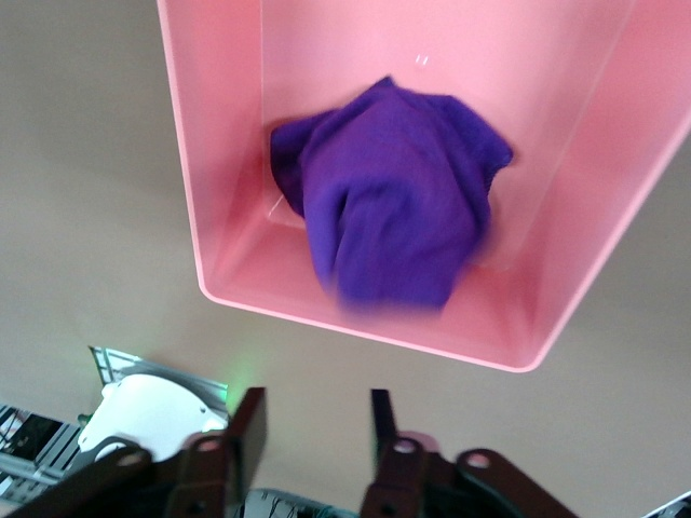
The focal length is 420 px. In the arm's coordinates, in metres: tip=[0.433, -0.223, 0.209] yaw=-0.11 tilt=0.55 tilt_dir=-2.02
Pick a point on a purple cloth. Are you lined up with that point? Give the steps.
Purple cloth: at (387, 175)
Spot straight below the gripper: (367, 239)
Gap right in the picture ≈ 0.009 m
Gap up in the picture ≈ 0.038 m
Picture right, in the arm's axes = (cos(yaw), sin(yaw)) = (cos(-0.11), sin(-0.11)) = (0.994, -0.110)
Picture up, in the arm's axes = (-sin(yaw), cos(yaw)) = (0.110, 0.994)
Move = gap right × picture right + gap up × picture up = 0.009 × (0.994, -0.110) + 0.038 × (0.110, 0.994) = (0.013, 0.037) m
Target = tip + move = (0.433, -0.223) + (0.013, 0.037) = (0.446, -0.186) m
Distance to move = √(0.013² + 0.037²) = 0.039 m
Lined up (within 0.02 m)? 0.039 ≥ 0.02, so no
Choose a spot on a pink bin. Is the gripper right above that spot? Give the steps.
Pink bin: at (581, 81)
Spot straight below the gripper: (367, 239)
Gap right in the picture ≈ 0.125 m
Gap up in the picture ≈ 0.080 m
Picture right, in the arm's axes = (cos(yaw), sin(yaw)) = (cos(-0.11), sin(-0.11)) = (0.994, -0.110)
Picture up, in the arm's axes = (-sin(yaw), cos(yaw)) = (0.110, 0.994)
Move = gap right × picture right + gap up × picture up = 0.125 × (0.994, -0.110) + 0.080 × (0.110, 0.994) = (0.133, 0.066) m
Target = tip + move = (0.433, -0.223) + (0.133, 0.066) = (0.566, -0.157) m
Distance to move = √(0.133² + 0.066²) = 0.148 m
Lined up (within 0.02 m)? 0.148 ≥ 0.02, so no
